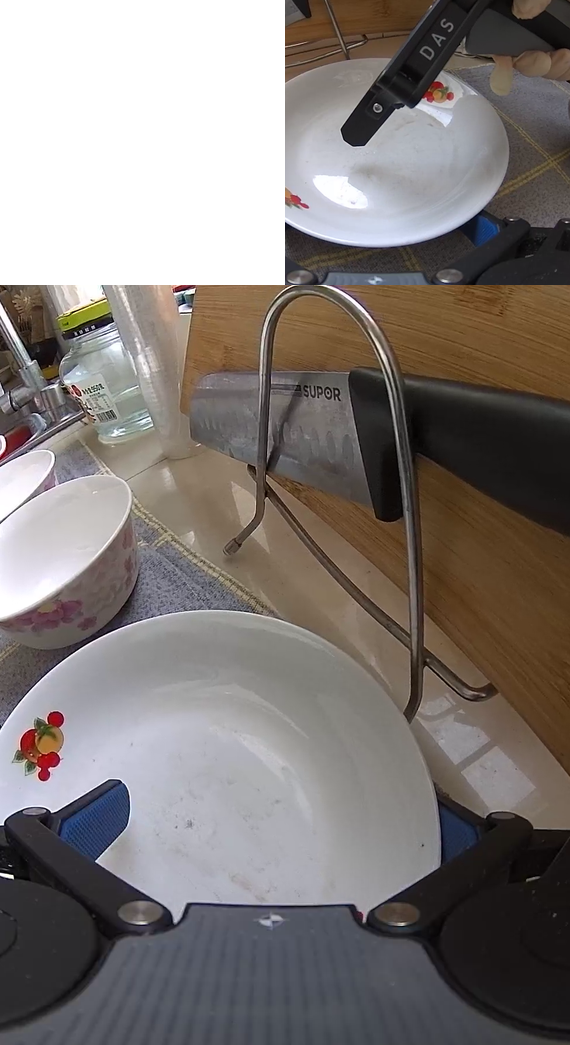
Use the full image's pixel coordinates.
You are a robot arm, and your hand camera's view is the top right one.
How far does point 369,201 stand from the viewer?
0.497ft

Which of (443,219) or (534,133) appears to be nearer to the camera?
(443,219)

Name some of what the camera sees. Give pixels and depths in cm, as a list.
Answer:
- grey checked mat (532, 158): 20.8 cm
- white plate (374, 151): 18.3 cm

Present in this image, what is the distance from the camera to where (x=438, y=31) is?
0.331 feet

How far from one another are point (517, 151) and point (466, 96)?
6.4cm

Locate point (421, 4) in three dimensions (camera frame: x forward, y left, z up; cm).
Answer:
(24.7, 0.0, 14.7)

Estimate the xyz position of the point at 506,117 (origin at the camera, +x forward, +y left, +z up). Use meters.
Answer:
(0.247, -0.080, 0.025)

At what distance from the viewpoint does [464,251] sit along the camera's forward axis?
14.2 cm

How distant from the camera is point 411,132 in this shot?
0.664 ft

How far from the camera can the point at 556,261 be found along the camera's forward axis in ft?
0.211

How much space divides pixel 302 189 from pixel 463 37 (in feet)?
0.416

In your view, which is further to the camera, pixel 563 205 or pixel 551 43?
pixel 563 205

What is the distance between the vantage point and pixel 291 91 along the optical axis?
0.183 m

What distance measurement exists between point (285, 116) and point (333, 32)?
0.099 meters

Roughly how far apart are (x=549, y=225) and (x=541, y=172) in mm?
50

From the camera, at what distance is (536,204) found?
174 mm

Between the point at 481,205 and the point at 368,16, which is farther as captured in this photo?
the point at 368,16

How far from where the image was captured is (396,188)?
0.531 ft
